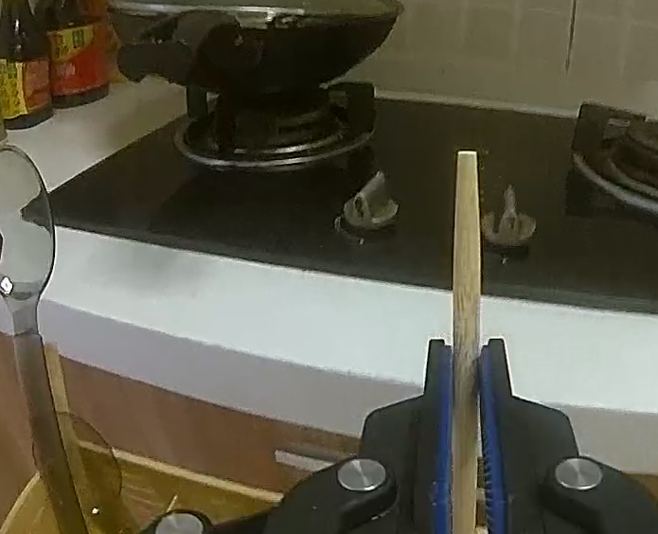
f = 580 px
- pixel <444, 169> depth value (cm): 52.4
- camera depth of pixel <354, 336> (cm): 33.2
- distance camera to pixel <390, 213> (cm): 42.1
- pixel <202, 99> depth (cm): 64.4
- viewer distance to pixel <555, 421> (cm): 9.1
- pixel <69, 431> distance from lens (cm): 22.1
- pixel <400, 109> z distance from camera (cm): 69.7
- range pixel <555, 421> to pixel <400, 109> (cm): 64.7
